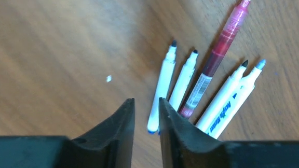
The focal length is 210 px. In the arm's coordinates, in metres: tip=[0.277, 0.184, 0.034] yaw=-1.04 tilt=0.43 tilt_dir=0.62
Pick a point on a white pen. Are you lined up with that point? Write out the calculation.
White pen: at (163, 82)
Going straight down, the gripper lands at: (147, 87)
Gap right in the picture ≈ 0.012 m
Gap up in the picture ≈ 0.009 m
Picture right, in the arm's axes = (cos(yaw), sin(yaw)) = (cos(-1.04), sin(-1.04)) = (0.506, -0.862)
Picture up, in the arm's axes = (-sin(yaw), cos(yaw)) = (0.862, 0.506)
Move = gap right × picture right + gap up × picture up = 0.012 × (0.506, -0.862) + 0.009 × (0.862, 0.506) = (0.014, -0.006) m
Goal = tip + move = (0.277, 0.184) + (0.014, -0.006) = (0.291, 0.178) m
Length of the move = √(0.014² + (-0.006)²) = 0.015 m
Lined up (within 0.02 m)? 0.015 < 0.02, so yes
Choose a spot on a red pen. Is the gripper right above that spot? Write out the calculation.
Red pen: at (222, 48)
Going straight down, the gripper lands at: (147, 87)
Gap right in the picture ≈ 0.052 m
Gap up in the picture ≈ 0.038 m
Picture right, in the arm's axes = (cos(yaw), sin(yaw)) = (cos(-1.04), sin(-1.04)) = (0.506, -0.862)
Picture up, in the arm's axes = (-sin(yaw), cos(yaw)) = (0.862, 0.506)
Move = gap right × picture right + gap up × picture up = 0.052 × (0.506, -0.862) + 0.038 × (0.862, 0.506) = (0.059, -0.026) m
Goal = tip + move = (0.277, 0.184) + (0.059, -0.026) = (0.336, 0.158) m
Length of the move = √(0.059² + (-0.026)²) = 0.064 m
Lined up (within 0.02 m)? 0.064 ≥ 0.02, so no
